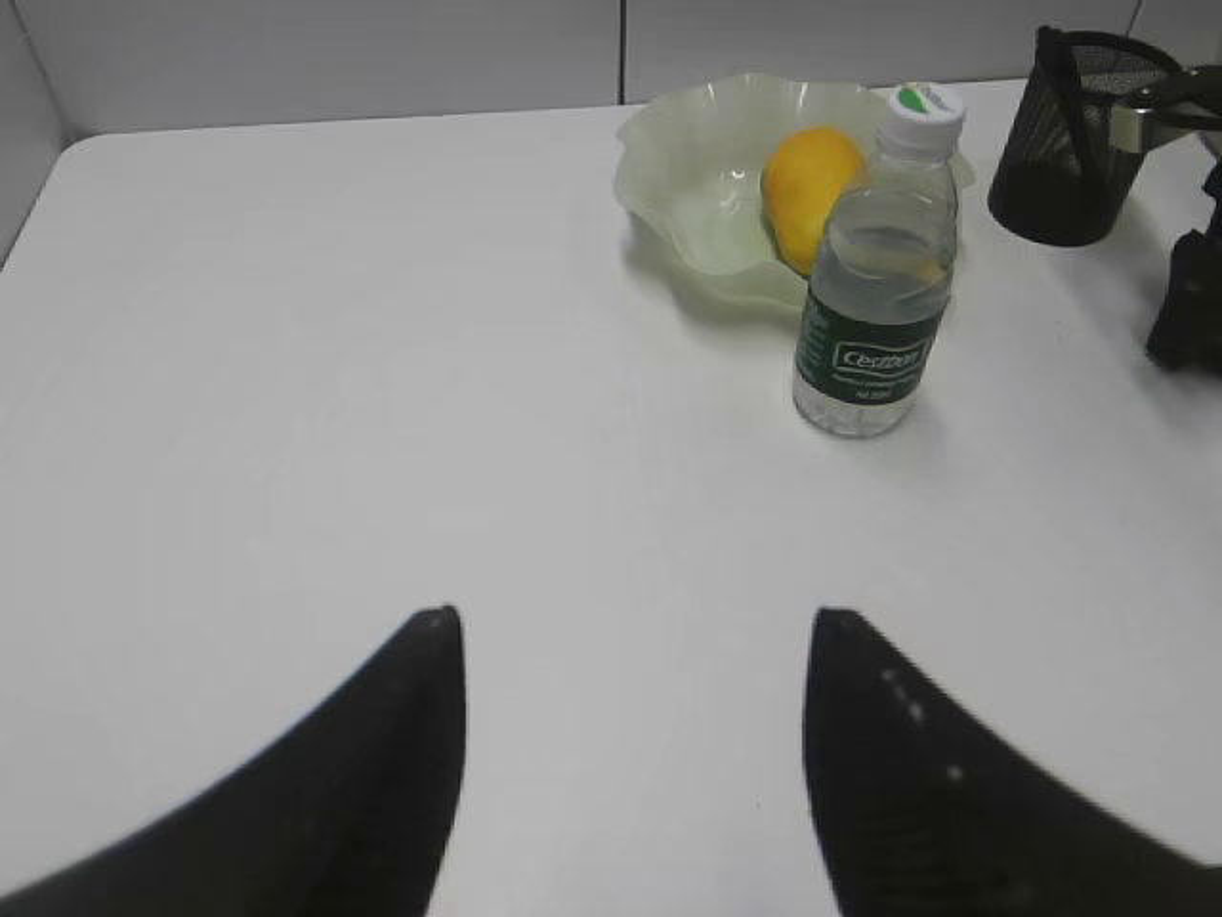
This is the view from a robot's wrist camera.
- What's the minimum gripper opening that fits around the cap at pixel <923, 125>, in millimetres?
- 29 millimetres.
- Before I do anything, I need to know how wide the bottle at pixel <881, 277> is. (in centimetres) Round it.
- 6 centimetres.
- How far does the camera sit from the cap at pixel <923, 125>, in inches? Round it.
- 15 inches.
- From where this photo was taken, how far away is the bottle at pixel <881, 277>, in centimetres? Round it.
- 41 centimetres.
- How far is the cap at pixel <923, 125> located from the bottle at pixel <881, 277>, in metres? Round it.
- 0.07 metres.
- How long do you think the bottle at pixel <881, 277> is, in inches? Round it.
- 7 inches.
